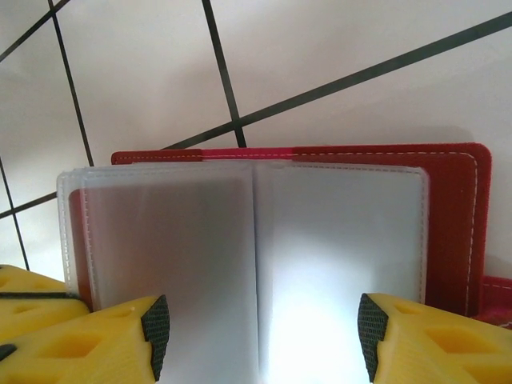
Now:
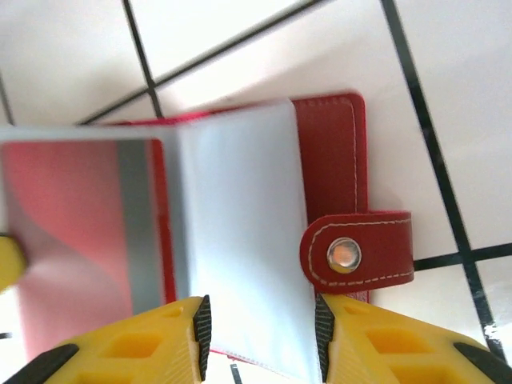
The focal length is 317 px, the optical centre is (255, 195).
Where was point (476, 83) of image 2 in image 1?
out of view
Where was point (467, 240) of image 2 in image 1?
out of view
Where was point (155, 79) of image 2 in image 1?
[242, 115]
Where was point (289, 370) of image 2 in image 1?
out of view
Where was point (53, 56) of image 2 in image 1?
[130, 81]
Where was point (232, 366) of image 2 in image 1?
out of view
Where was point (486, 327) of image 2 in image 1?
out of view
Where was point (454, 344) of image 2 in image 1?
on the gripper
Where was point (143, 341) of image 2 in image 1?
on the gripper
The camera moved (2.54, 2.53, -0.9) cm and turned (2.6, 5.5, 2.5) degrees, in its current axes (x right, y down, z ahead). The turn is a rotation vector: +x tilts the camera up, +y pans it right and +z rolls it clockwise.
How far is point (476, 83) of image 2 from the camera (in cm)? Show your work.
Match in image 1: out of view, so can't triangulate
Depth ≈ 9.8 cm
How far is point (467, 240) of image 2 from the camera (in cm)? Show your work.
Match in image 1: out of view, so can't triangulate
Depth ≈ 10.3 cm
